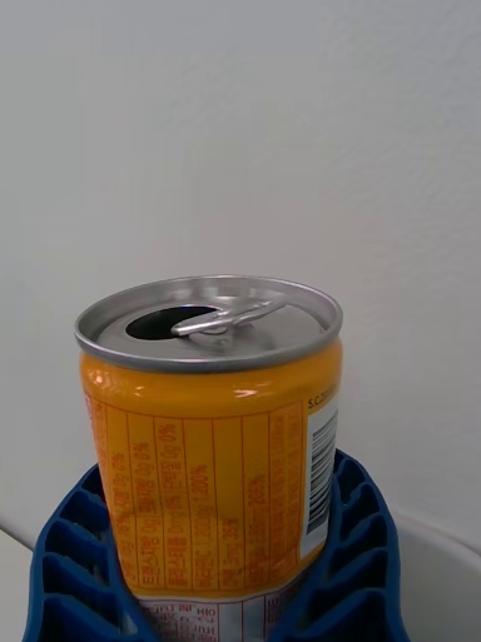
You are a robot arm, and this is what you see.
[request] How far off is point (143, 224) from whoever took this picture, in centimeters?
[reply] 23.7
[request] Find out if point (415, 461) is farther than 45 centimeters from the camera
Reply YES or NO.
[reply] NO
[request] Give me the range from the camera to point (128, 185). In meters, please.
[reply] 0.231
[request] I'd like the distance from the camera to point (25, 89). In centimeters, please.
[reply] 23.3
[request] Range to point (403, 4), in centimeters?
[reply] 15.1
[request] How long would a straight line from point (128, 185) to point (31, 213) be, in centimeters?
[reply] 7.6
